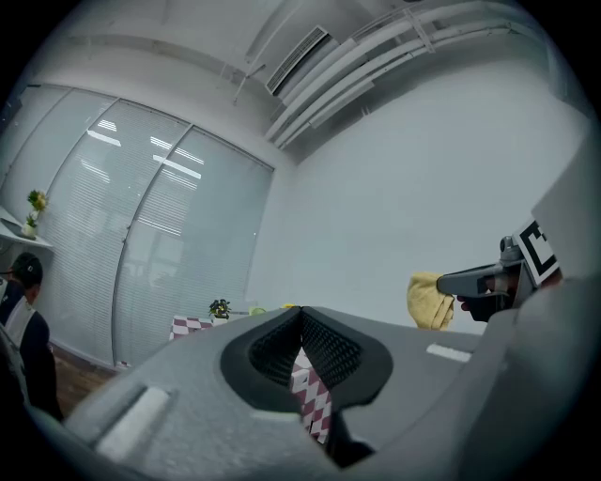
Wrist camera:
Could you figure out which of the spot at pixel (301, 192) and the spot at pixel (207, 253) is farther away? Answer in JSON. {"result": "spot at pixel (301, 192)"}
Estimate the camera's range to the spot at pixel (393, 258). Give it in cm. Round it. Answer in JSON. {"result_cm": 64}
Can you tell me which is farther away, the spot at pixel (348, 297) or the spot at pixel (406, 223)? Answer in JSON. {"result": "spot at pixel (348, 297)"}
